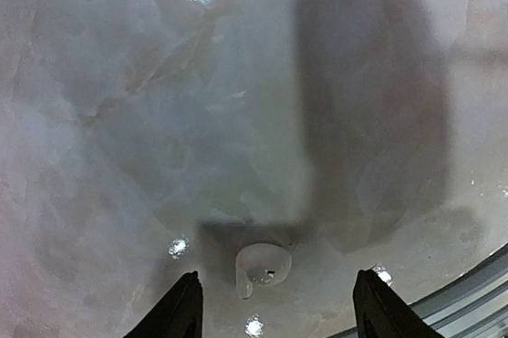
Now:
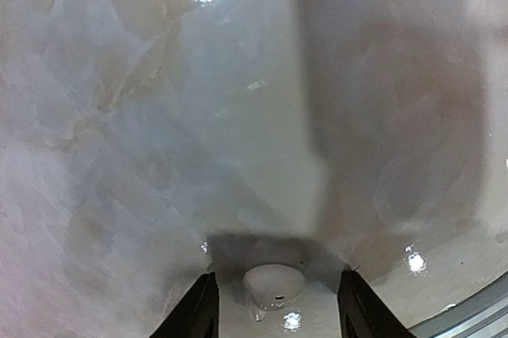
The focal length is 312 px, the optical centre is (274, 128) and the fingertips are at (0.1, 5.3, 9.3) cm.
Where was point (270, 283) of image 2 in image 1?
[261, 260]
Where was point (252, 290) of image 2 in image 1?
[244, 266]
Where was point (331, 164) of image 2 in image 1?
[323, 158]
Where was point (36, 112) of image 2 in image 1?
[62, 88]
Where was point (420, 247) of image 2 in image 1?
[393, 238]
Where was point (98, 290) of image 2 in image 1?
[92, 264]
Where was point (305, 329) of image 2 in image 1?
[285, 312]
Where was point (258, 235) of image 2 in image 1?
[255, 216]
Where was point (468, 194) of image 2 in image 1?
[437, 194]
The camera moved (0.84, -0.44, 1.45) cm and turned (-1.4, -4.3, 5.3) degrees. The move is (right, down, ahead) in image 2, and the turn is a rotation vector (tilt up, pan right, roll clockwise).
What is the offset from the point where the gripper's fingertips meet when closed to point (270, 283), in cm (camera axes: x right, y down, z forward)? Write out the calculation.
In image 1: (261, 260)
Lens distortion: too large to triangulate
Estimated depth ≈ 8.7 cm
Right of the camera ≈ -0.1 cm
Down from the camera ≈ 4.7 cm
Offset = (right, down, depth) − fingertips = (-0.1, 4.7, 8.7) − (0.1, 5.3, 9.3) = (-0.2, -0.6, -0.6) cm
Is that point where the fingertips would close? yes
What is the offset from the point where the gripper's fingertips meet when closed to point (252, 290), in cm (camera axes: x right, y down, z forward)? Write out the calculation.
In image 1: (244, 266)
Lens distortion: too large to triangulate
Estimated depth ≈ 8.8 cm
Right of the camera ≈ -0.7 cm
Down from the camera ≈ 5.0 cm
Offset = (right, down, depth) − fingertips = (-0.7, 5.0, 8.8) − (0.1, 5.3, 9.3) = (-0.8, -0.3, -0.5) cm
Is that point where the fingertips would close? yes
